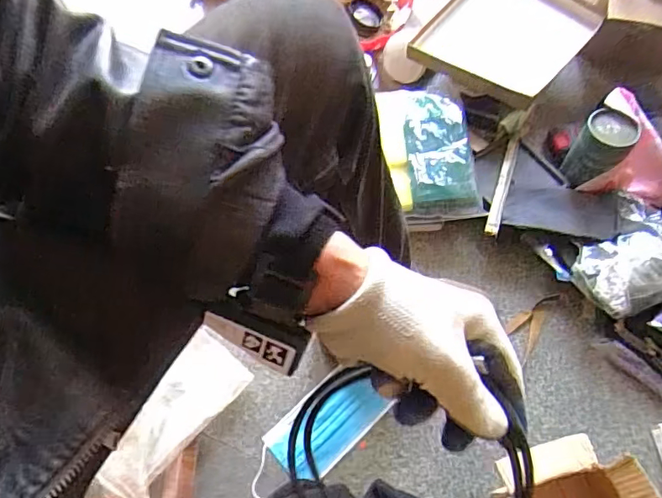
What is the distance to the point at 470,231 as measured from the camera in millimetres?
753

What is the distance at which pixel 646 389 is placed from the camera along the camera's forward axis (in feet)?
2.239

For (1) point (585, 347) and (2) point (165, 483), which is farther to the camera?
(1) point (585, 347)

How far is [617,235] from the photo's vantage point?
71.6 cm

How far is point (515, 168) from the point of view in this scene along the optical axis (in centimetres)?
78.8

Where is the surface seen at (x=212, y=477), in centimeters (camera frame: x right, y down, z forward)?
(-15.4, 29.8, 66.6)

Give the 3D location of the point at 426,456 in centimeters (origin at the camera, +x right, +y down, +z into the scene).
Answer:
(12.5, 27.2, 67.1)

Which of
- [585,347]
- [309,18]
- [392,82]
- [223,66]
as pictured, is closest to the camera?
[223,66]

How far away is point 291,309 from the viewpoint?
30.0 centimetres

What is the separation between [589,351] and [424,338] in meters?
0.544

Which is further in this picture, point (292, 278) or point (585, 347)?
point (585, 347)

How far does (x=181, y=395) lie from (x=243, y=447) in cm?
10.8

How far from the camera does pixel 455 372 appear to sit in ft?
0.914

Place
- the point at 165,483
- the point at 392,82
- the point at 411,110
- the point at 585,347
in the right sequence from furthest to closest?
the point at 392,82 > the point at 411,110 > the point at 585,347 > the point at 165,483

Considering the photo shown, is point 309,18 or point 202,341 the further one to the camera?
point 202,341

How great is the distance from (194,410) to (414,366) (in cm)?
47.8

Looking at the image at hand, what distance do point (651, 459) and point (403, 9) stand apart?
796 millimetres

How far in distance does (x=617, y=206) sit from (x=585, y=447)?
0.346 meters

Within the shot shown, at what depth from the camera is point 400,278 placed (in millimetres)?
290

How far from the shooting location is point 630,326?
704 mm

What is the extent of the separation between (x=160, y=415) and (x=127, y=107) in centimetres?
52.1

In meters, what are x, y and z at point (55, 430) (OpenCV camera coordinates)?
(-0.146, 0.096, 0.272)

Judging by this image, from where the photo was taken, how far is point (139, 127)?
0.257 meters
